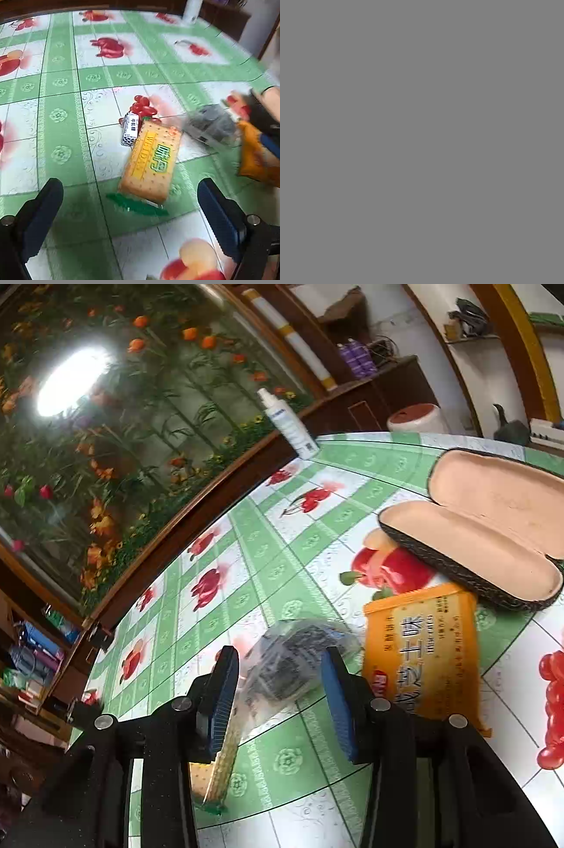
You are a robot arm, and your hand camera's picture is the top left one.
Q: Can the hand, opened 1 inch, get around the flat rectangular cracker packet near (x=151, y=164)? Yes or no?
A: no
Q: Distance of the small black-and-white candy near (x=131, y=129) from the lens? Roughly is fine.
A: 8 inches
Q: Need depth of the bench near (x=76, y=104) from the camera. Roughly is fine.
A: 10 inches
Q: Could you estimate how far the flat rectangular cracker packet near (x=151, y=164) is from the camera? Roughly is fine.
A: 7 inches
